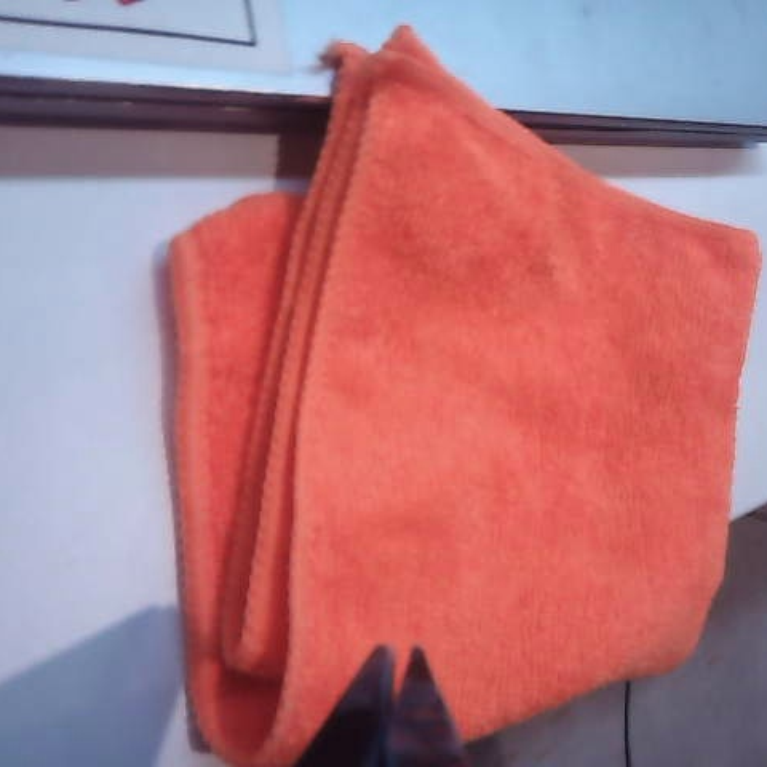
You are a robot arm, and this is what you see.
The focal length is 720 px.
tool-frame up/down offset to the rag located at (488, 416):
Down 0.8 inches.
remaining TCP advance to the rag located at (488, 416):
3.9 inches.
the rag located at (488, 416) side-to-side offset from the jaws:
Right 0.5 inches.
